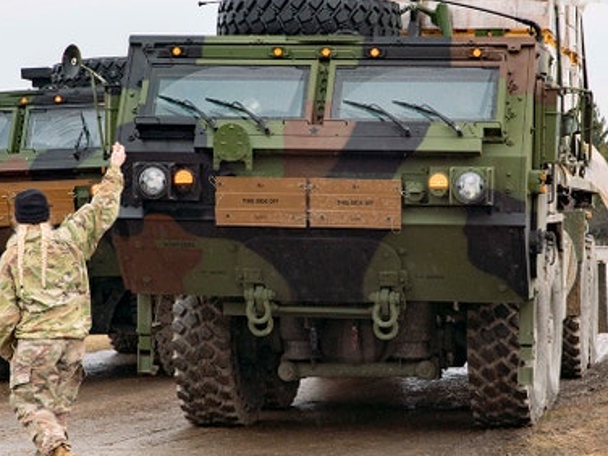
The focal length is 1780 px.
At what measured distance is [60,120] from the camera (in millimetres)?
15658

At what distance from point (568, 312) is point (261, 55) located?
17.2ft

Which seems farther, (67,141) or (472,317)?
(67,141)

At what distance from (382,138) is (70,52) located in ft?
9.58

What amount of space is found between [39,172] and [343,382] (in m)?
3.21

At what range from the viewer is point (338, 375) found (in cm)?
1149

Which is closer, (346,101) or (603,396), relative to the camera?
(346,101)

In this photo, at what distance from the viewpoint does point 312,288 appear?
35.8ft

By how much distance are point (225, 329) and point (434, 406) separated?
251 cm

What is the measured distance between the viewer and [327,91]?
10877 mm

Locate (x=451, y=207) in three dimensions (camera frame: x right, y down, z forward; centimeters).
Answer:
(87, -12, 1045)

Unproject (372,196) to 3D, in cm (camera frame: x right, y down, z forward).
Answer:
(40, -19, 1042)

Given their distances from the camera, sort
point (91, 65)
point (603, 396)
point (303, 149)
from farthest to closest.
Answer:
1. point (91, 65)
2. point (603, 396)
3. point (303, 149)

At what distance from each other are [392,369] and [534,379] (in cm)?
95

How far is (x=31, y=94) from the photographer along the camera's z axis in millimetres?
15809

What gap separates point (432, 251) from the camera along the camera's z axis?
34.8ft

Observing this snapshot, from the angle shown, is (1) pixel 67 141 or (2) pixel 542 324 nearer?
(2) pixel 542 324

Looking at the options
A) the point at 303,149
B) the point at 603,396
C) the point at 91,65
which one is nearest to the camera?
the point at 303,149

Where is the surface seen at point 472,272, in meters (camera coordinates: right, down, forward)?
(1.02, 0.27, 10.69)

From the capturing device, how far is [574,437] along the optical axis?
11.0m

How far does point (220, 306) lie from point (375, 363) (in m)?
1.07

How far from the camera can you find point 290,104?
1085cm

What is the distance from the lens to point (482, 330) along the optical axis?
11.2 metres
